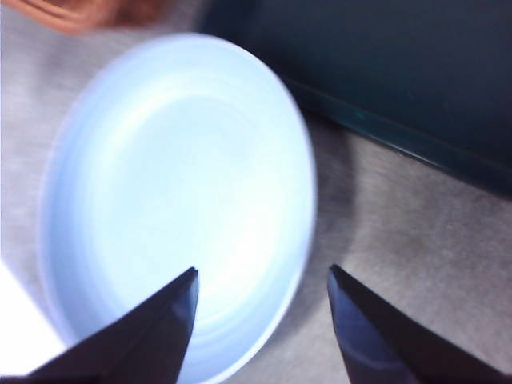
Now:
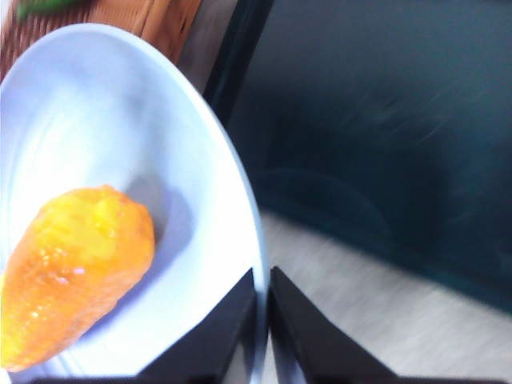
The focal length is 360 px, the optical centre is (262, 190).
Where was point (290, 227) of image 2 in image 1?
[317, 119]
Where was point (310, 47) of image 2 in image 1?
out of view
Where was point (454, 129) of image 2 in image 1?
out of view
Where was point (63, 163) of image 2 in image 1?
out of view
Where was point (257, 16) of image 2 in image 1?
out of view
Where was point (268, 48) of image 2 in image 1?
out of view
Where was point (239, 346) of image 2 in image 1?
on the gripper
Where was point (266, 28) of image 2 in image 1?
out of view
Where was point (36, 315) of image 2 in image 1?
out of view
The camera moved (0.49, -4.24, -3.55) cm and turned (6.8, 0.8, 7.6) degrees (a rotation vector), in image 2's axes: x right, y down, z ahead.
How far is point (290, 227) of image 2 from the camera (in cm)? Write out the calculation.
Same point in image 1: (317, 119)
Lens distortion: small
Corrected for the turn = (317, 119) rotated by (-6.8, -0.8, -7.6) degrees = (304, 156)
Shift in y = 156 − 227 = -71 px
Pixels from centre = 156 − 190 = -34 px
Depth = (focal length × move down − pixels from centre × move ahead) ÷ shift = (360 × (-4.24) − (-34) × (-3.55)) ÷ (-71) = (-1526.4 − 120.7) ÷ (-71) = -1647.1 ÷ (-71) = 23.2 cm
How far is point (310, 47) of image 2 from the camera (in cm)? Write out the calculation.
Same point in image 1: out of view, so can't triangulate
Depth ≈ 24.6 cm
